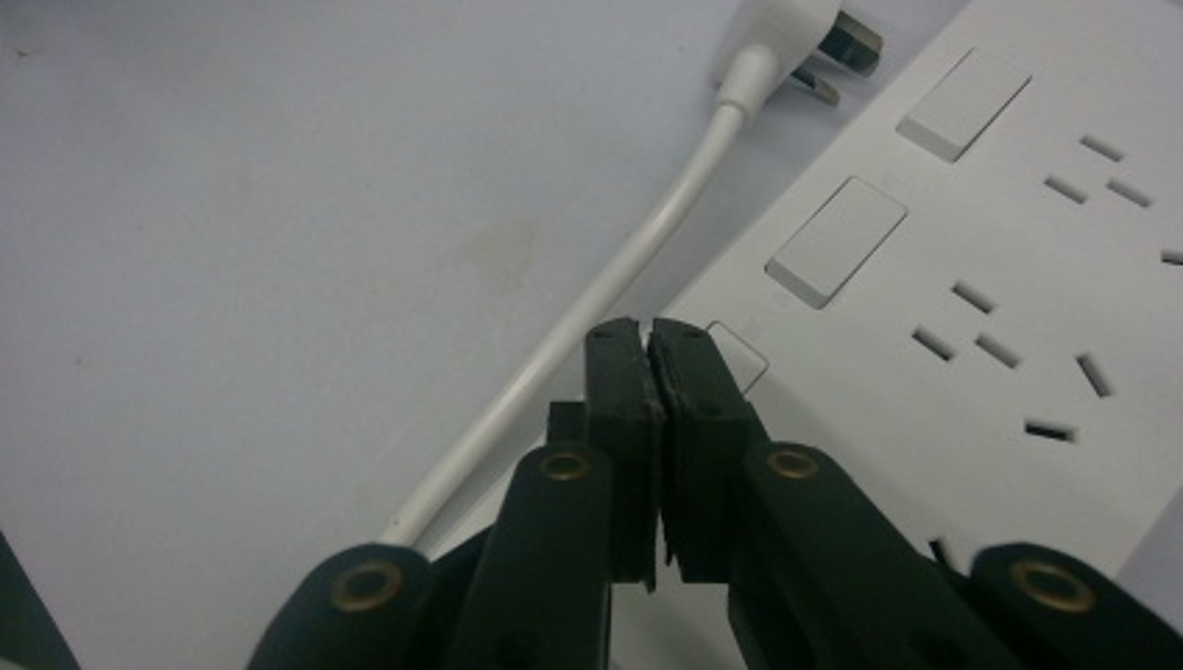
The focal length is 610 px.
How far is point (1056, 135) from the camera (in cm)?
12.5
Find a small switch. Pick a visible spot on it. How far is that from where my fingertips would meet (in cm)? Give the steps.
Where the fingertips would meet: at (638, 369), depth ≈ 11.2 cm
Small switch: at (975, 90), depth ≈ 13.1 cm
Forward = object depth - fingertip depth = 13.1 - 11.2 = 1.9 cm
Right of the fingertips ≈ 7.5 cm
Down from the fingertips ≈ -5.9 cm
Straight-line distance = √(forward² + right² + down²) = √(1.9² + 7.5² + (-5.9)²) = 9.7 cm
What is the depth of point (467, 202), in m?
0.168
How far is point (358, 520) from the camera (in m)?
0.141
